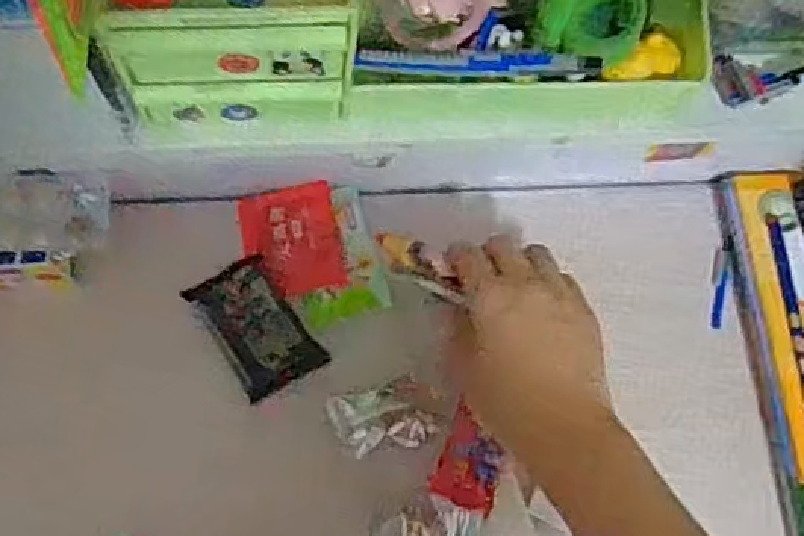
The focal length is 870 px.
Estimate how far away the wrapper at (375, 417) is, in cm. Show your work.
Endpoints: (334, 433), (438, 406)
Real size ≈ 6.4 cm
Size in pixels = √((438 − 334)² + (433 − 406)²) = 107 px
Depth = focal length × real size / size in pixels = 870 × 6.4 / 107 = 52.0 cm
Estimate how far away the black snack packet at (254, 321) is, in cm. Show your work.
Endpoints: (219, 270), (293, 383)
Real size ≈ 8.2 cm
Size in pixels = √((293 − 219)² + (383 − 270)²) = 135 px
Depth = focal length × real size / size in pixels = 870 × 8.2 / 135 = 52.8 cm
